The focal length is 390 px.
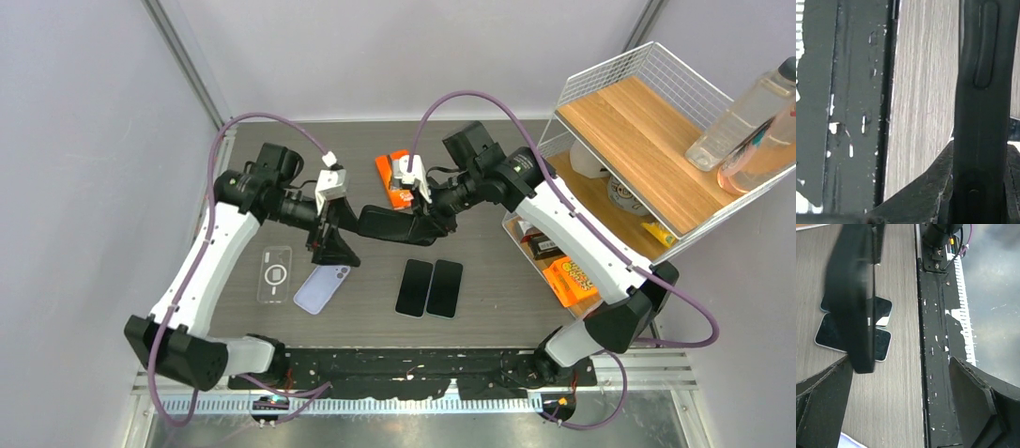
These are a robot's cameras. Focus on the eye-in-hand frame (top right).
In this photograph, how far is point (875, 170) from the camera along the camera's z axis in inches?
17.79

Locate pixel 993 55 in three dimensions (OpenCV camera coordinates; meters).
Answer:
(0.019, -0.012, 0.083)

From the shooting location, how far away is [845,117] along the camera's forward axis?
467mm

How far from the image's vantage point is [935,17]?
0.441 meters

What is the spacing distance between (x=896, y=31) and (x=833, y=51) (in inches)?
2.98

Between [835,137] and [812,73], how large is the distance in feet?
0.259

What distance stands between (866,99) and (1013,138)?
17.2cm

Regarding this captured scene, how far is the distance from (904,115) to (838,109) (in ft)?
0.258

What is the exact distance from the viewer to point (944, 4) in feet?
1.439

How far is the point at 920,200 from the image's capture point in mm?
90

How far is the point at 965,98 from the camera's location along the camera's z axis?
87 mm

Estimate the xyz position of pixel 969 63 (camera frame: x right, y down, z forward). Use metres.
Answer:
(0.014, -0.011, 0.085)

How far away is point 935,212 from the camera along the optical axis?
0.082 metres

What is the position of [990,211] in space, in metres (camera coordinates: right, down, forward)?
(0.019, 0.023, 0.089)

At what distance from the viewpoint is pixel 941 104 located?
43.3cm

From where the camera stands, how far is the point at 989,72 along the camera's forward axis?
84mm

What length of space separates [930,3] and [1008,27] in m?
0.378

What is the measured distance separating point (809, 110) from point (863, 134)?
0.227 feet
